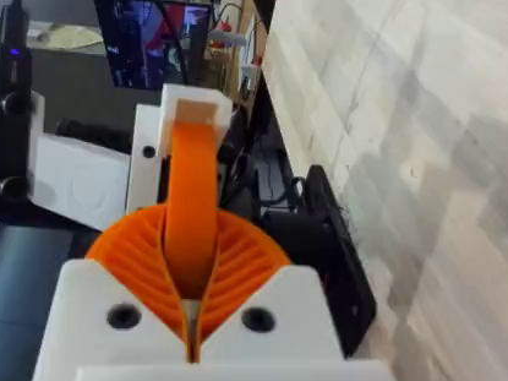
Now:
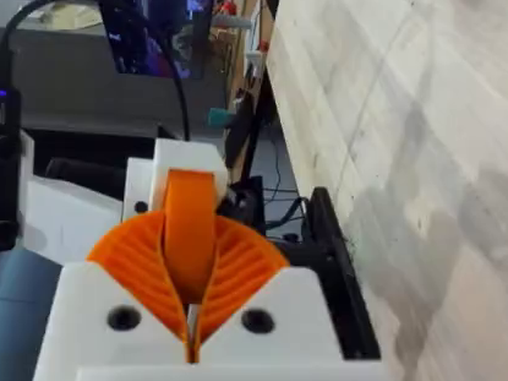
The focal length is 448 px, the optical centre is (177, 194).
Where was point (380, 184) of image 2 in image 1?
[374, 147]
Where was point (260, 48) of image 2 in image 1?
[254, 61]
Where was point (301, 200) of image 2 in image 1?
[297, 180]
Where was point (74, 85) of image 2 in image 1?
[69, 103]
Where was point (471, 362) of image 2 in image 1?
[466, 287]
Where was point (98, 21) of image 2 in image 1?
[97, 40]
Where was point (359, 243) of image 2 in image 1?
[354, 207]
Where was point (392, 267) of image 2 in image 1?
[388, 222]
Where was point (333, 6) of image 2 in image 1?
out of view
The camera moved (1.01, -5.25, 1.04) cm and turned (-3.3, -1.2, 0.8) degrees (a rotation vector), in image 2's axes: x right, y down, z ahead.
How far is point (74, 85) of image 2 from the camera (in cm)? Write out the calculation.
Match in image 1: (69, 103)
Lens distortion: small
Corrected for the turn = (69, 103) rotated by (3.3, 1.2, -0.8) degrees = (76, 78)
Parallax in y = 78 − 85 = -7 px, too small to triangulate
Estimated depth ≈ 315.3 cm
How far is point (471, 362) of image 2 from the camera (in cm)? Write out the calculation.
Match in image 1: (466, 287)
Lens distortion: small
Corrected for the turn = (466, 287) rotated by (3.3, 1.2, -0.8) degrees = (478, 257)
Parallax in y = 257 − 362 = -105 px
Pixels from centre = 257 − 194 = 63 px
Depth = (focal length × move down − pixels from centre × move ahead) / parallax = (448 × (-5.25) − 63 × 1.04) / (-105) = (-2352 − 65.52) / (-105) = -2417.52 / (-105) = 23.0 cm
